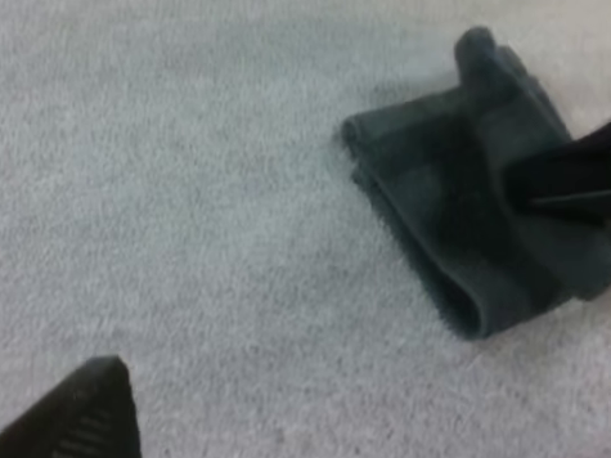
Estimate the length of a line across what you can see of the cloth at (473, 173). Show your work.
Physical size ≈ 14.3 cm
Opposite edges: (424, 98), (559, 302)
Size in the image = √((559 - 424)² + (302 - 98)²) = 245 px
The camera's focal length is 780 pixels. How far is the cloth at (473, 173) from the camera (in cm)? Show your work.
Distance from the camera = focal length · physical size / size in the image = 780 · 14.3 / 245 = 45.5 cm
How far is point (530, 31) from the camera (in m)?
0.558
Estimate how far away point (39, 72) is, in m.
0.402
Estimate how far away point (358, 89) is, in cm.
47.0
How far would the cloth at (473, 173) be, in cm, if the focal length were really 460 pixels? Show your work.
Distance from the camera = focal length · physical size / size in the image = 460 · 14.3 / 245 = 26.8 cm
